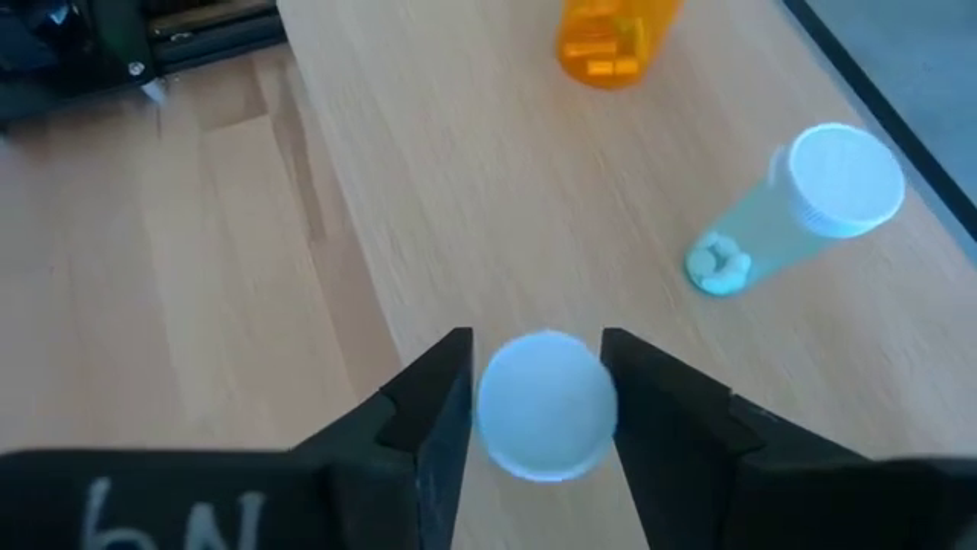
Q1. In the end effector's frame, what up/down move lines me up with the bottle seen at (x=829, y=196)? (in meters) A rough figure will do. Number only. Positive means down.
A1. -0.03

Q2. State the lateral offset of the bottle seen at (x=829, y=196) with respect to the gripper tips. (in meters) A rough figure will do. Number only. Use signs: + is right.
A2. +0.07

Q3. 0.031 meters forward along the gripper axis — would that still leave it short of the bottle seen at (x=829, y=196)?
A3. no

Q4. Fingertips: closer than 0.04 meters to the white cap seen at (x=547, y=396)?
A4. yes

